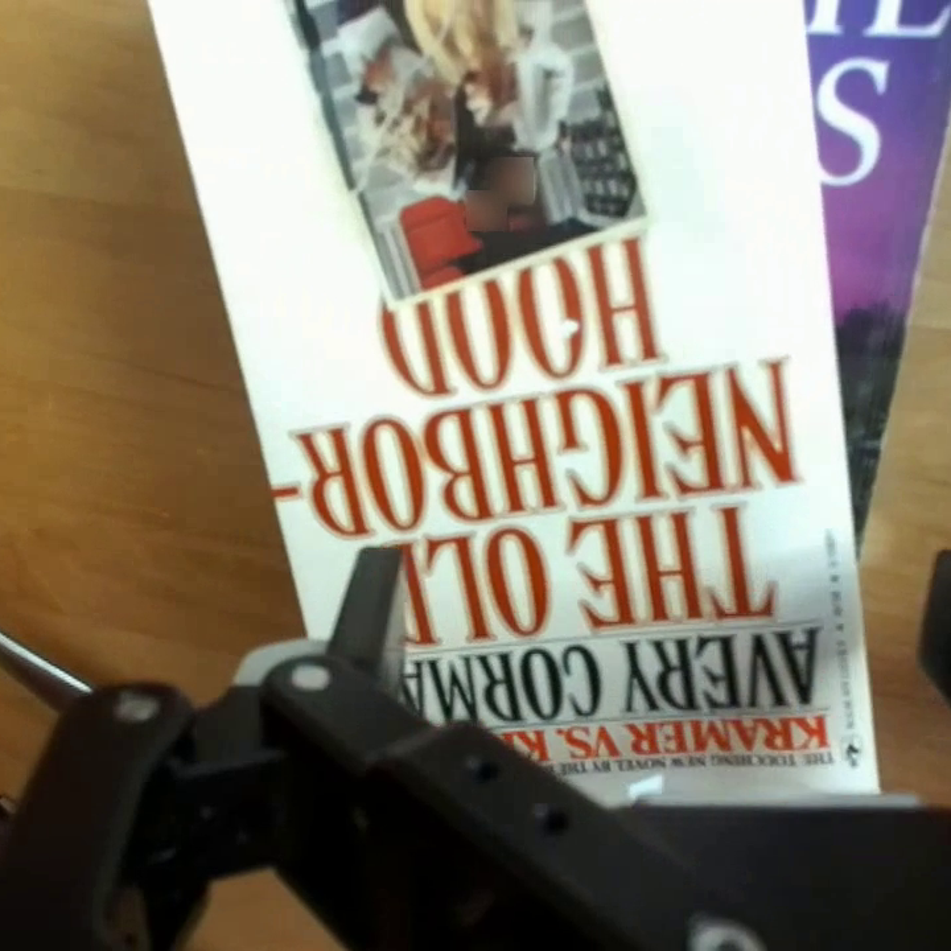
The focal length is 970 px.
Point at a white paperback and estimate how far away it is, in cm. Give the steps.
Location: (556, 424)
Edges: (255, 421), (835, 364)
Span in the image = √((835 - 255)² + (421 - 364)²) = 583 px
Physical span ≈ 10.5 cm
Depth = focal length × physical span / span in the image = 970 × 10.5 / 583 = 17.5 cm
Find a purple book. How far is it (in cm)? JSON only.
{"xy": [885, 44], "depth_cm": 15.8}
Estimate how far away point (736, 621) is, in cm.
17.6
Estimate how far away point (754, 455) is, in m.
0.167
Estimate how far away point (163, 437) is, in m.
0.250
